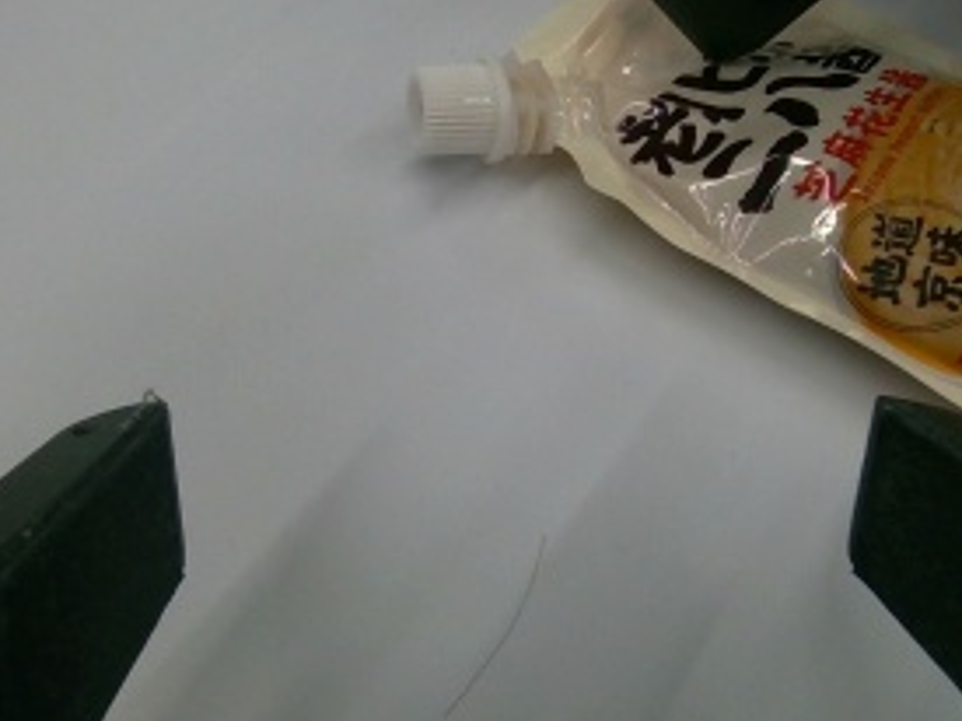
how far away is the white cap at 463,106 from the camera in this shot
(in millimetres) 149
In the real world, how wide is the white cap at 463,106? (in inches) 0.8
